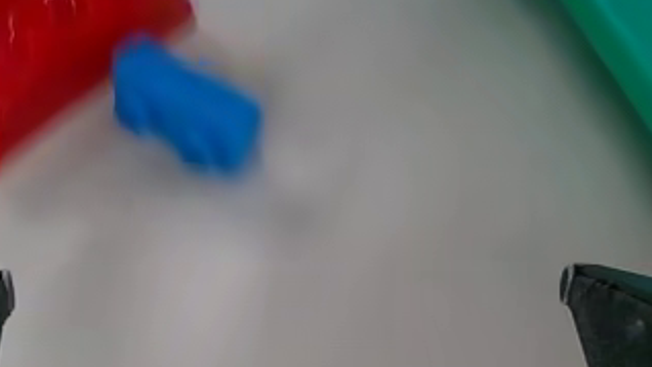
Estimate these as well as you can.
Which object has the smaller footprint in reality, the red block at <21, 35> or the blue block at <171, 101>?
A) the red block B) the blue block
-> B)
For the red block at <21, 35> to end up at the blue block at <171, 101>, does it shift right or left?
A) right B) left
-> A)
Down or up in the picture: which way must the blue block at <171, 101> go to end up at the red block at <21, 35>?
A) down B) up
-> B)
